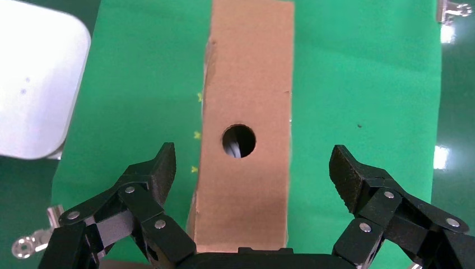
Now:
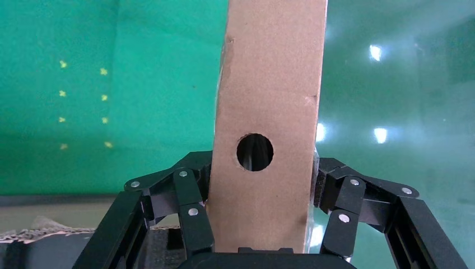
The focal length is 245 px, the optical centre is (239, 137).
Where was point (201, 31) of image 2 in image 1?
[371, 45]
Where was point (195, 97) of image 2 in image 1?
[360, 141]
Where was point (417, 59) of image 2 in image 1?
out of view
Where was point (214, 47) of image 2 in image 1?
[389, 67]
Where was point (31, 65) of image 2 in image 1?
[163, 99]
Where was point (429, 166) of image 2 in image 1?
out of view
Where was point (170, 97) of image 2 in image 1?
[324, 141]
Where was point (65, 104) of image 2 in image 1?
[195, 149]
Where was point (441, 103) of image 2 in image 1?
out of view
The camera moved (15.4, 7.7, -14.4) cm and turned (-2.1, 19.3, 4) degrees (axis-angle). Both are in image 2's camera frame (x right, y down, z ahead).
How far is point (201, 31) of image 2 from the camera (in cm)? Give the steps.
Same point in image 1: (371, 45)
Lens distortion: small
Without the rotation = (371, 45) rotated by (2.1, -19.3, -4) degrees = (273, 39)
Parallax in x = 273 - 201 = 72 px
Pixels from centre = 273 - 239 = 34 px
Depth = (focal length * move right - pixels from centre * move ahead) / parallax = (245 * 15.4 - 34 * (-14.4)) / 72 = (3773 - (-489.6)) / 72 = 4262.6 / 72 = 59.2 cm
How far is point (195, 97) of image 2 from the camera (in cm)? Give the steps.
Same point in image 1: (360, 141)
Lens distortion: small
Without the rotation = (360, 141) rotated by (2.1, -19.3, -4) degrees = (269, 127)
Parallax in x = 269 - 195 = 74 px
Pixels from centre = 269 - 239 = 30 px
Depth = (focal length * move right - pixels from centre * move ahead) / parallax = (245 * 15.4 - 30 * (-14.4)) / 74 = (3773 - (-432)) / 74 = 4205 / 74 = 56.8 cm
